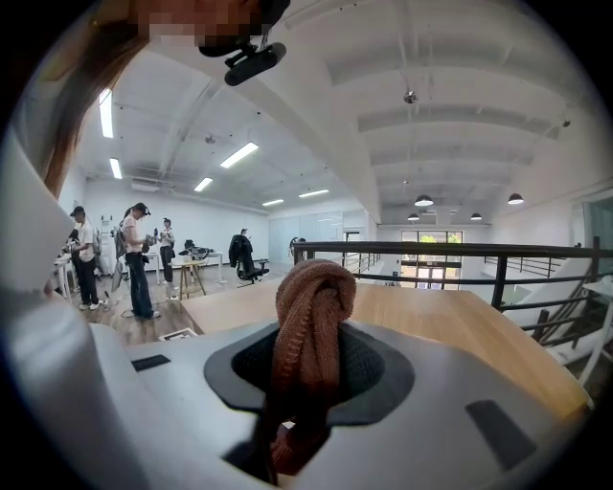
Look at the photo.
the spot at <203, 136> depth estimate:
2.54 metres.
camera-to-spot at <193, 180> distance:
4.55 metres.
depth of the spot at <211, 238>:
5.81 metres.
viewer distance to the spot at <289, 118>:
1.08 metres.
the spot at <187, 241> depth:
4.95 metres.
